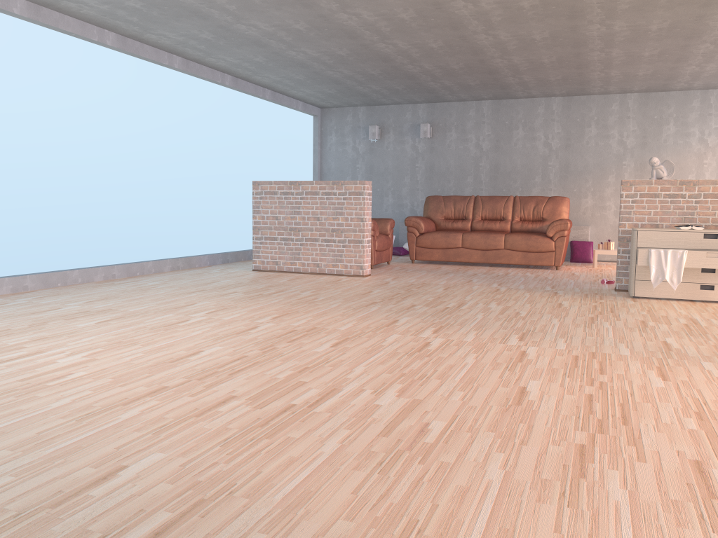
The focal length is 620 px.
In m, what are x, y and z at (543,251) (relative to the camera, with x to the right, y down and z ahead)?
(2.37, -0.22, 7.98)

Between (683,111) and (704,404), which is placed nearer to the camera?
(704,404)

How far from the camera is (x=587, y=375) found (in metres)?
2.89

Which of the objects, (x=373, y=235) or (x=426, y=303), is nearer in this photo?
(x=426, y=303)

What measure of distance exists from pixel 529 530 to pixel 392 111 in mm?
9434

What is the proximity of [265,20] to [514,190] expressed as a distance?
5.29 metres

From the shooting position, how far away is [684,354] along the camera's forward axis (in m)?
3.33

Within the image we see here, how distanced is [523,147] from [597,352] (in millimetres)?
6802

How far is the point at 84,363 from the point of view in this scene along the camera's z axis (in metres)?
2.97

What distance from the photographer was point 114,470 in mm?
1787

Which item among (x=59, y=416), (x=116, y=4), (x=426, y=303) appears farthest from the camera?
(x=116, y=4)

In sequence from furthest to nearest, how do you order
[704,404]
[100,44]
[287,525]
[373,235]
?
[373,235] → [100,44] → [704,404] → [287,525]

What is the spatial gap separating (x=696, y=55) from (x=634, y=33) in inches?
51.6

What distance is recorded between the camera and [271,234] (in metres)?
7.22

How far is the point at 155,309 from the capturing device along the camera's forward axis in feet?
14.9

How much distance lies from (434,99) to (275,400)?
8075mm

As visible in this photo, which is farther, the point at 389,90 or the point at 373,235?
the point at 389,90

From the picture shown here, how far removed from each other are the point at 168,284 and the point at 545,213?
5.21 metres

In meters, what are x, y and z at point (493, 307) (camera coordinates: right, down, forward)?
(1.04, 0.30, 4.84)

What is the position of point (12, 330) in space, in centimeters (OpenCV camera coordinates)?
(-208, 37, 374)

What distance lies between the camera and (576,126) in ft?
30.6

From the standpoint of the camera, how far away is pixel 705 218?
561 centimetres

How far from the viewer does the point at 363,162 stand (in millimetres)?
10596
